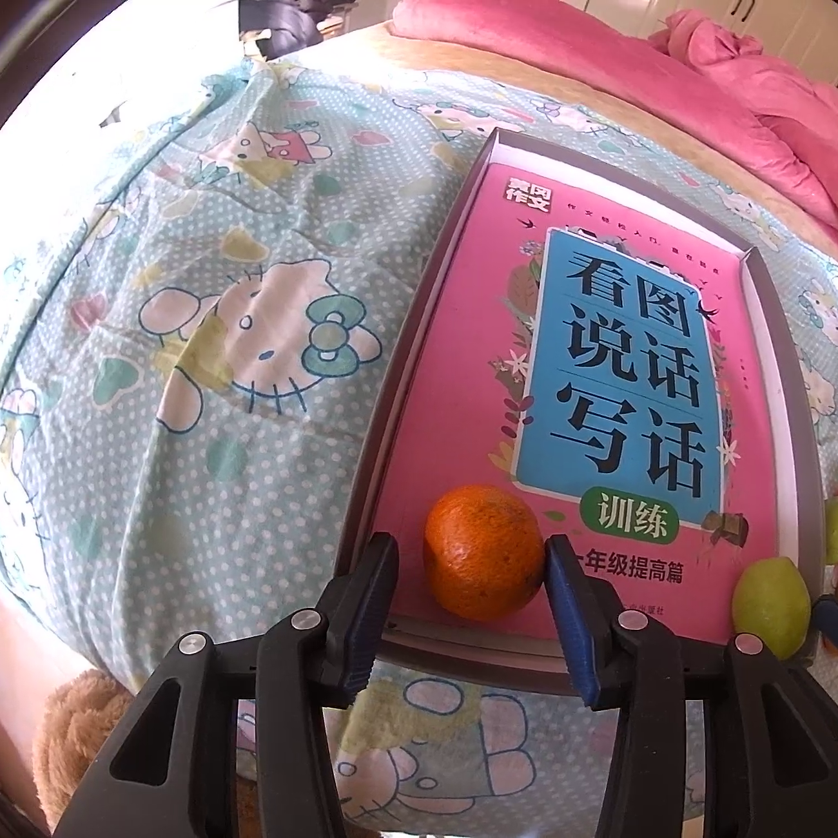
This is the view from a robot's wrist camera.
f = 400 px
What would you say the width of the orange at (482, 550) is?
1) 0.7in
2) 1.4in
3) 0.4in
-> 2
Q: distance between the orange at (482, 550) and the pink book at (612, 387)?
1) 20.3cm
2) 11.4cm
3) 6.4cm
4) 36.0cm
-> 2
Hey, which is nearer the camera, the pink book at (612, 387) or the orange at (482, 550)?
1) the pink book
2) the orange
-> 2
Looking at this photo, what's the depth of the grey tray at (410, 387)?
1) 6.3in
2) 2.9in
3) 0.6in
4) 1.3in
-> 1
